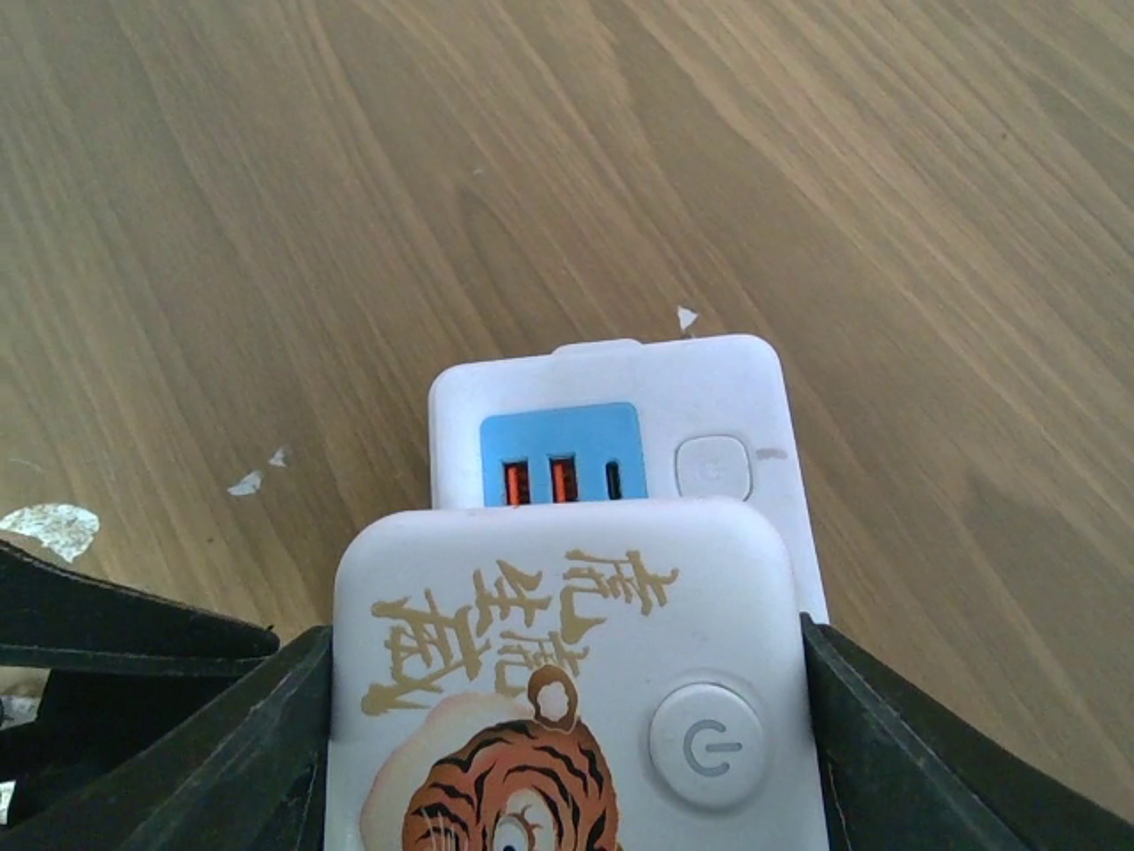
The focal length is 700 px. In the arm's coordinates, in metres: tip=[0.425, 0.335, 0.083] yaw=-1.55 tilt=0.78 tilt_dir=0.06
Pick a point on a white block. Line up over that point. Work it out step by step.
White block: pixel (567, 605)
Going straight down, the gripper lands at: (573, 666)
Offset right in the picture ~ 0.000 m
Offset up in the picture ~ 0.007 m
Picture right, in the arm's axes = (cos(yaw), sin(yaw)) = (cos(-1.55), sin(-1.55)) = (0.021, -1.000)
Picture up, in the arm's axes = (-sin(yaw), cos(yaw)) = (1.000, 0.021)
Move = offset right * picture right + offset up * picture up = 0.000 * (0.021, -1.000) + 0.007 * (1.000, 0.021) = (0.007, 0.000) m
Target = tip + move = (0.425, 0.335) + (0.007, 0.000) = (0.432, 0.335) m
Distance to move = sqrt(0.007**2 + 0.000**2) = 0.007 m
Lined up already (within 0.02 m)? 0.007 < 0.02, so yes
